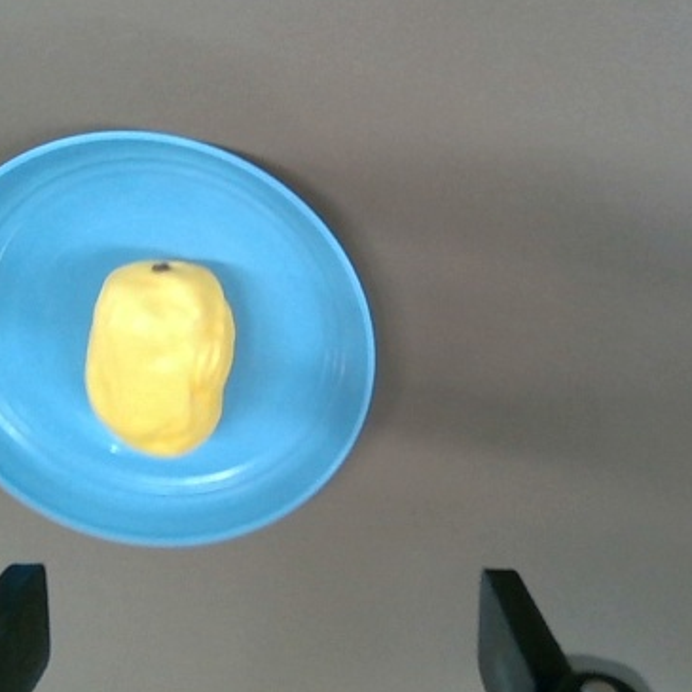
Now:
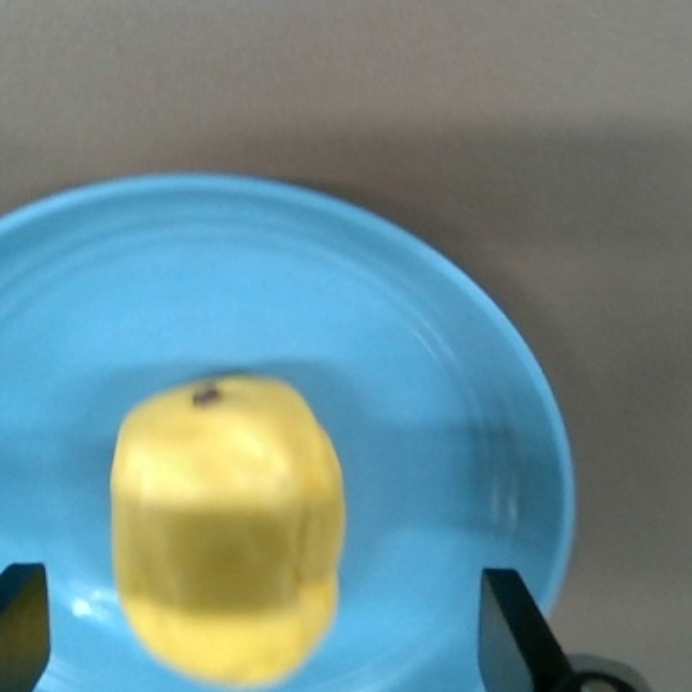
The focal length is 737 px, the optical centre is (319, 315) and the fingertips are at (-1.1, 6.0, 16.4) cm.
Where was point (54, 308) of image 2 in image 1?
[79, 198]
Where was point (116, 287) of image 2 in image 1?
[121, 193]
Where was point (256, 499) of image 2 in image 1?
[177, 330]
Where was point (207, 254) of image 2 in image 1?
[180, 185]
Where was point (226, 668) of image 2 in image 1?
[142, 433]
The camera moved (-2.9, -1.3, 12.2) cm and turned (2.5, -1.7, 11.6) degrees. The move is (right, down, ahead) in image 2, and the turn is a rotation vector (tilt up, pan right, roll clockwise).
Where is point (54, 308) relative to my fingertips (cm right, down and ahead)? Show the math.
Same point in image 1: (79, 198)
Lens distortion: small
With the camera's turn undone = (79, 198) rotated by (-2.5, 1.7, -11.6) degrees = (89, 279)
Parallax in x = 89 - 54 = 35 px
Pixels from centre = 89 - 319 = -230 px
Depth = (focal length · move right - pixels from centre · move ahead) / parallax = (737 · (-2.9) - (-230) · 12.2) / 35 = (-2137.3 - (-2806)) / 35 = 668.7 / 35 = 19.1 cm
Right of the camera = (x - centre x) · depth / focal length = (54 - 319) · 19.1 / 737 = -6.9 cm
Down from the camera = (y - centre y) · depth / focal length = (308 - 315) · 19.1 / 737 = -0.2 cm
From the fingertips = (right, down, depth) - fingertips = (-6.9, -0.2, 19.1) - (-1.1, 6.0, 16.4) = (-5.8, -6.2, 2.7) cm
If I closed now, would that point be between the fingertips? no
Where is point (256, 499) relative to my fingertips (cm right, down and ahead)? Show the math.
Same point in image 1: (177, 330)
Lens distortion: small
With the camera's turn undone = (177, 330) rotated by (-2.5, 1.7, -11.6) degrees = (208, 388)
Parallax in y = 388 - 499 = -111 px
Pixels from centre = 388 - 315 = 73 px
Depth = (focal length · move down - pixels from centre · move ahead) / parallax = (737 · (-1.3) - 73 · 12.2) / (-111) = (-958.1 - 890.6) / (-111) = -1848.7 / (-111) = 16.7 cm
Right of the camera = (x - centre x) · depth / focal length = (256 - 319) · 16.7 / 737 = -1.4 cm
Down from the camera = (y - centre y) · depth / focal length = (499 - 315) · 16.7 / 737 = 4.2 cm
From the fingertips = (right, down, depth) - fingertips = (-1.4, 4.2, 16.7) - (-1.1, 6.0, 16.4) = (-0.3, -1.8, 0.3) cm
If I closed now, would that point be between the fingertips? maybe
